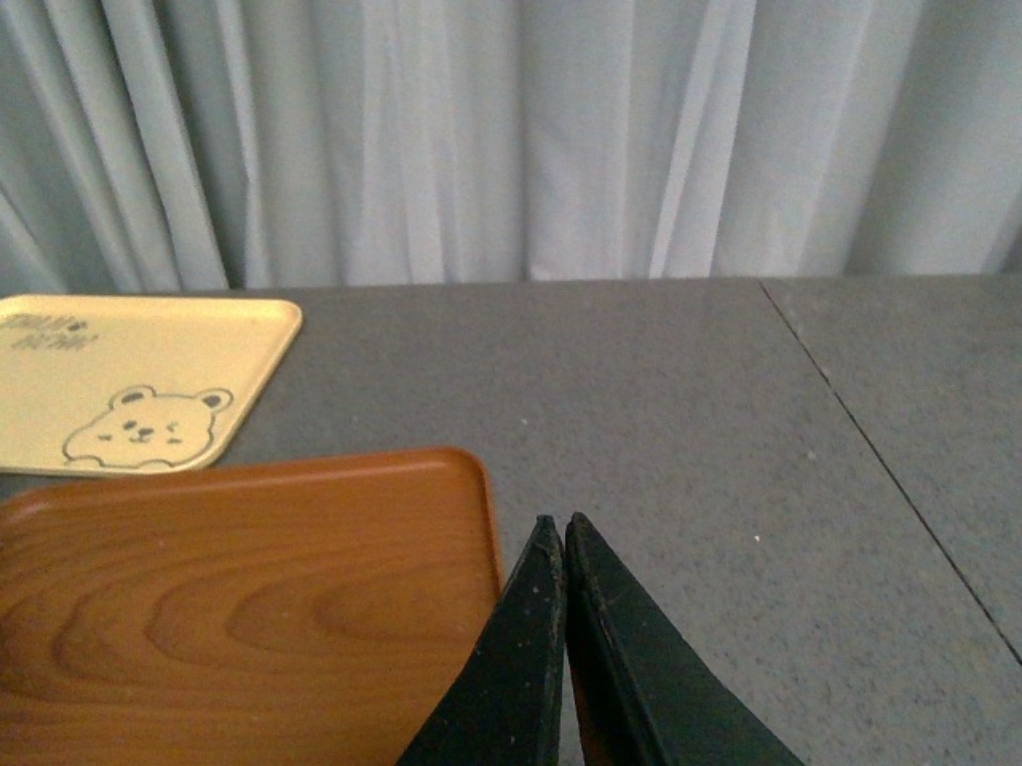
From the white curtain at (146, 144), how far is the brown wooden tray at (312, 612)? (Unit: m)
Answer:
0.451 m.
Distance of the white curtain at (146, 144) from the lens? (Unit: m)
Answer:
0.553 m.
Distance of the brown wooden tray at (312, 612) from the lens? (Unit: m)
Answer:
0.340 m.
